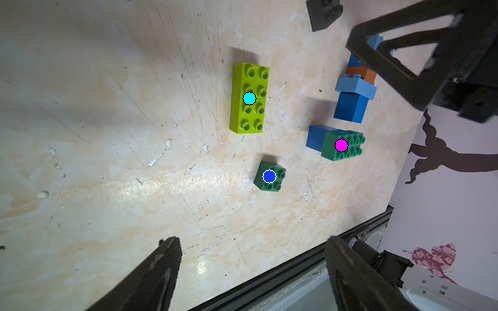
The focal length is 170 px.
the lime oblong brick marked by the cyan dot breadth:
36 mm
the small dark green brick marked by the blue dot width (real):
36 mm
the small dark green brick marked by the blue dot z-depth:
220 mm
